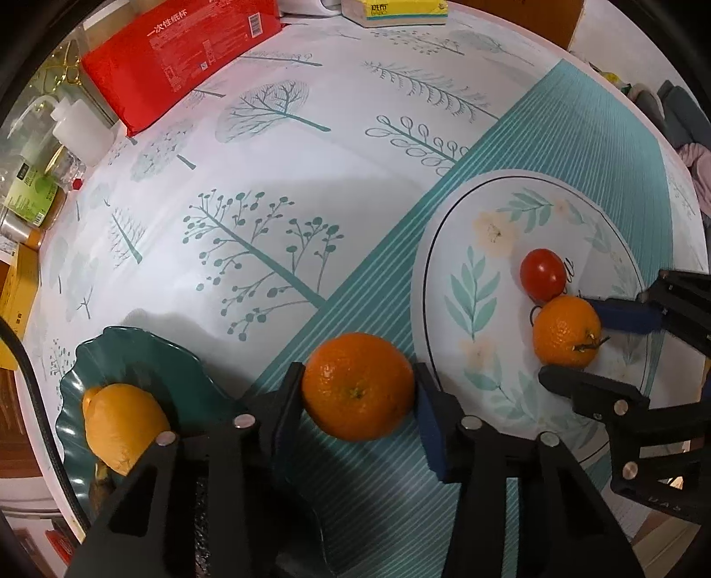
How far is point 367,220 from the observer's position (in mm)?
148

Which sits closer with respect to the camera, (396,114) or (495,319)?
(495,319)

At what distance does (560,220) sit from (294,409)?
19.3 cm

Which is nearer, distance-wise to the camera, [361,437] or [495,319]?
[361,437]

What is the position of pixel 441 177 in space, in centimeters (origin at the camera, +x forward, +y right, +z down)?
(15.3, 5.5, -7.8)

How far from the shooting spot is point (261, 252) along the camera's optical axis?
148 mm

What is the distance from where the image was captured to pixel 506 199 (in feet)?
0.48

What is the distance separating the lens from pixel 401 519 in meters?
0.11

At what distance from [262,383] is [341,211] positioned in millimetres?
103

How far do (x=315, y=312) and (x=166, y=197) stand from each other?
0.16 meters

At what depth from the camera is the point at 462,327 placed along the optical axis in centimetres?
13.0

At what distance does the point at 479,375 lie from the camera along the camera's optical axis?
12.3 cm

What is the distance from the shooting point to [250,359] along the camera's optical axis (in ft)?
0.44

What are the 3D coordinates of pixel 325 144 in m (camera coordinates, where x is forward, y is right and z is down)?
(0.166, -0.020, -0.109)

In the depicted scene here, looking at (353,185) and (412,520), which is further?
(353,185)

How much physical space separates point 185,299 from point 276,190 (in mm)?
88

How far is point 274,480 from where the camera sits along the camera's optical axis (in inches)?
2.46
